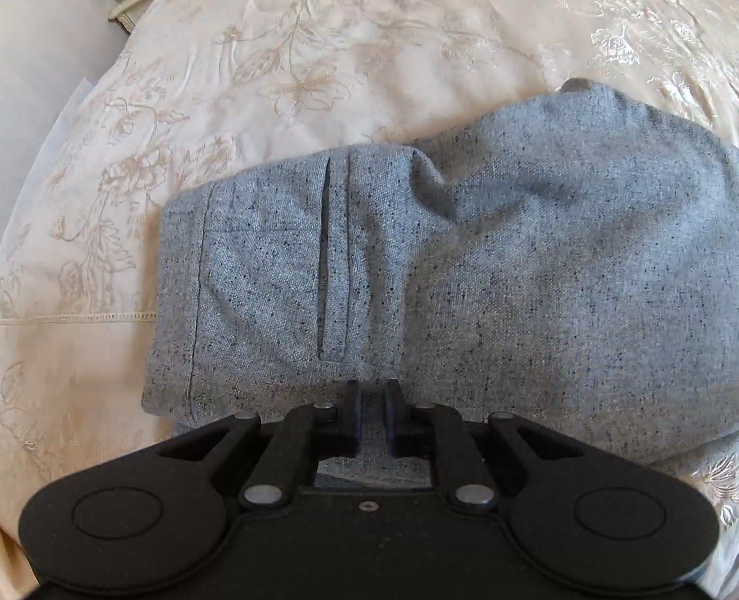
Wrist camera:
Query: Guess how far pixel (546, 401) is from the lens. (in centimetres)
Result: 14.3 cm
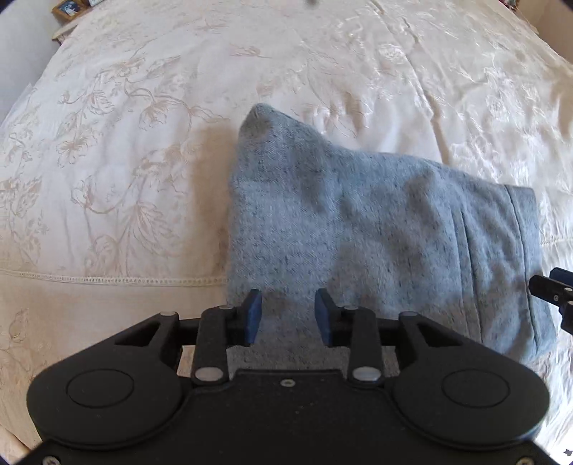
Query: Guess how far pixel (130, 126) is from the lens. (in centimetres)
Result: 26.8 cm
